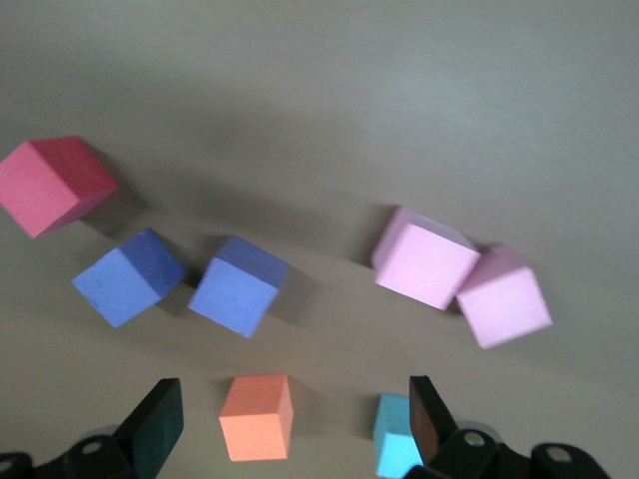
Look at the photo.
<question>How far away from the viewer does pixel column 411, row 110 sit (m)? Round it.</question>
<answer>Approx. 0.33 metres.</answer>
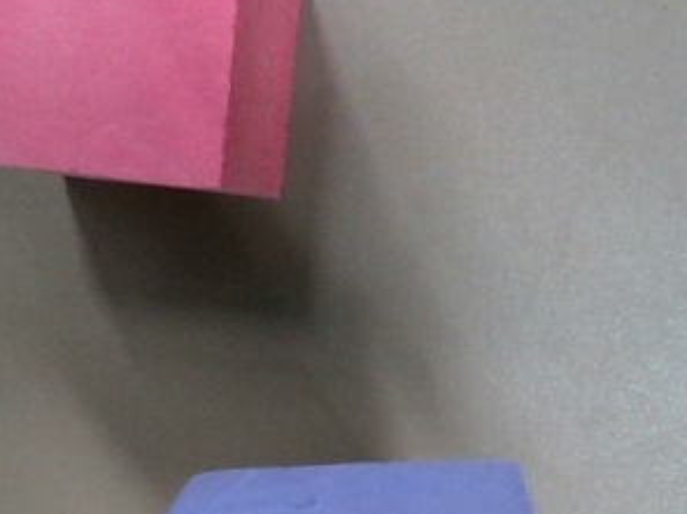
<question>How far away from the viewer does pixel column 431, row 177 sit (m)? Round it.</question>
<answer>Approx. 0.23 metres.</answer>
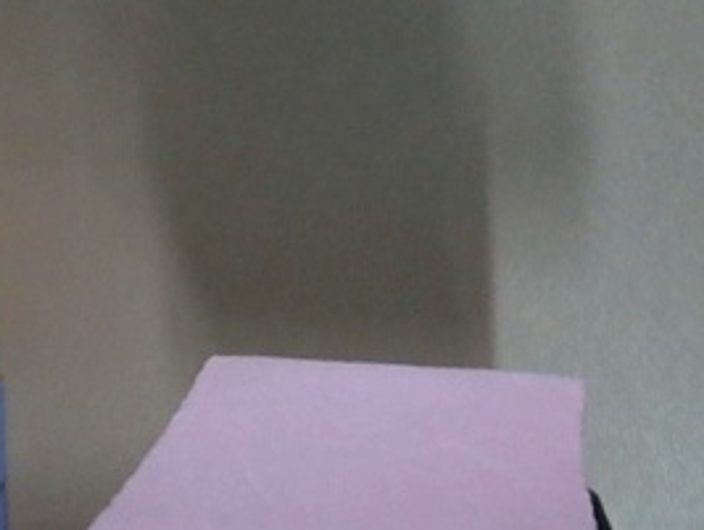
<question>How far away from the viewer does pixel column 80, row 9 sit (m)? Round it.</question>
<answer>Approx. 0.24 metres.</answer>
